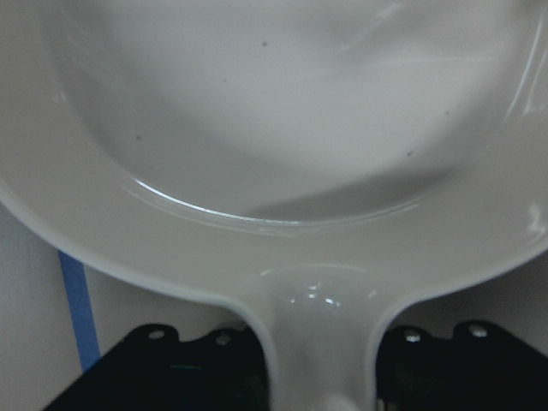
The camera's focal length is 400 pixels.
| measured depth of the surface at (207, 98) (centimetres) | 16.5 |
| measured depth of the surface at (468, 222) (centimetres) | 15.5 |
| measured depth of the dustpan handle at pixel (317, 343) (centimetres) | 12.5 |
